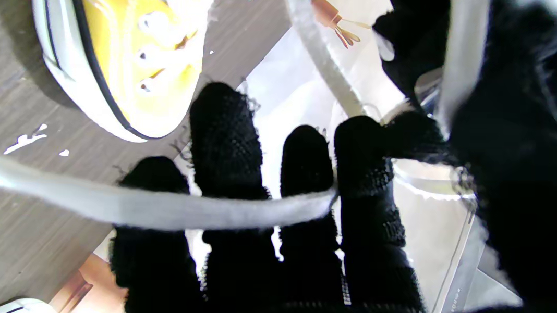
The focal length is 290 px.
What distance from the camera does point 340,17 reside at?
1.916 feet

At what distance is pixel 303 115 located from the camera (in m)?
0.541

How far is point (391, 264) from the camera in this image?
0.093 m

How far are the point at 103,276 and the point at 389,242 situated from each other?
0.444 metres

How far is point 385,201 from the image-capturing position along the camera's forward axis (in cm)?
9.5

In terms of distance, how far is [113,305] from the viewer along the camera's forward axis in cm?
40.3

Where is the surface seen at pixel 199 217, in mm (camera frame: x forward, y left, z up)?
(85, 23, -18)

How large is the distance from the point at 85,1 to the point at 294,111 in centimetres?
46.0

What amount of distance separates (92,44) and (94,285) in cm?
41.5

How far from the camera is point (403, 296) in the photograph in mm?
89

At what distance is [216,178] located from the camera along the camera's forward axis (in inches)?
3.26

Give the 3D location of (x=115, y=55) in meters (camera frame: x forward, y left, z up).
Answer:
(0.111, 0.063, 0.039)

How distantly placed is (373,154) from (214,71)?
31.2cm

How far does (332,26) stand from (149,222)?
1.922ft

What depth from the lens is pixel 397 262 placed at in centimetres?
9.4

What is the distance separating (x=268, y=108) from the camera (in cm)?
54.2

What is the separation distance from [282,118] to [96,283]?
1.269 feet

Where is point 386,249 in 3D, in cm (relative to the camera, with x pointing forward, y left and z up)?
(9.5, -3.6, -3.1)
